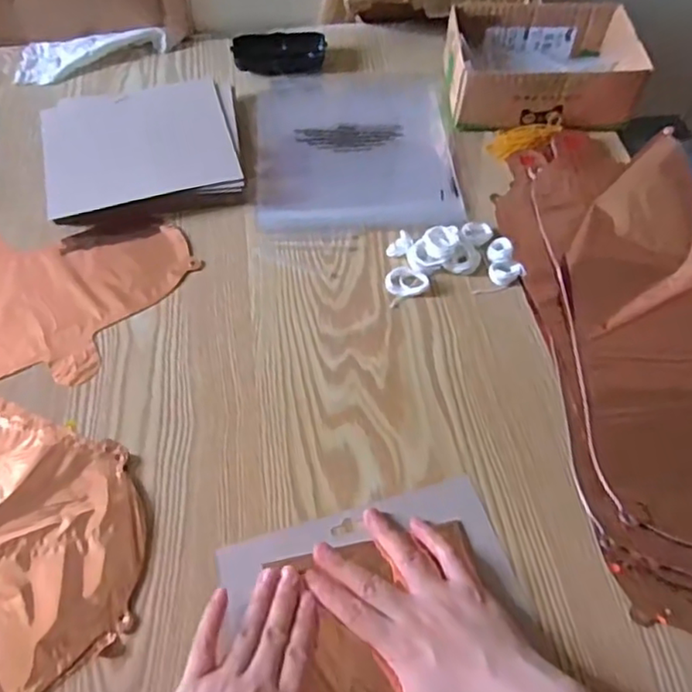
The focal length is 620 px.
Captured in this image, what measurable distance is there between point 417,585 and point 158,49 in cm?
68.0

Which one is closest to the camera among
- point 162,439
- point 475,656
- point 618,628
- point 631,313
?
point 475,656

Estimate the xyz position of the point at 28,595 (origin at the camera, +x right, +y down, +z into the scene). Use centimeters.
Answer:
(-22.1, 17.3, 41.4)

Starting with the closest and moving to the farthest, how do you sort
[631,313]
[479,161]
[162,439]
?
[162,439] → [631,313] → [479,161]

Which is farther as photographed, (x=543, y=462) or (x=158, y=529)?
(x=543, y=462)

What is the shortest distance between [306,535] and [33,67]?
651 mm

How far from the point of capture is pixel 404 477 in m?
0.48

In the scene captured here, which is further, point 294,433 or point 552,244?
point 552,244

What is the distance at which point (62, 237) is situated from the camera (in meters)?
0.58

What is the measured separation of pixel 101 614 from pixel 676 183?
1.919 ft

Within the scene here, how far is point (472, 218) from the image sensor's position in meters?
0.61

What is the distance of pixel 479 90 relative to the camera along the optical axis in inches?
25.00

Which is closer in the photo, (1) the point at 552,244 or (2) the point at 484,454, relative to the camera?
(2) the point at 484,454

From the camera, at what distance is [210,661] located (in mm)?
384

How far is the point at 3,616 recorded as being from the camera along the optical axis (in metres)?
0.40

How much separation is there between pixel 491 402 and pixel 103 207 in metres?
0.42

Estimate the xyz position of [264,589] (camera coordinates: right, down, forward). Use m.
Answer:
(-0.056, 0.163, 0.419)

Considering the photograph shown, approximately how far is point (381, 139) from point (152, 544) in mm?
469

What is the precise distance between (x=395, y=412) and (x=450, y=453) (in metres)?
0.05

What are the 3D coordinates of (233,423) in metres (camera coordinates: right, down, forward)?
(-0.092, 0.062, 0.491)

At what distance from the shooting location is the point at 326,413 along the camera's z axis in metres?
0.50

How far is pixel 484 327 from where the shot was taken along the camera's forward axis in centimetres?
55.3

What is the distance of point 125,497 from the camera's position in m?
0.45
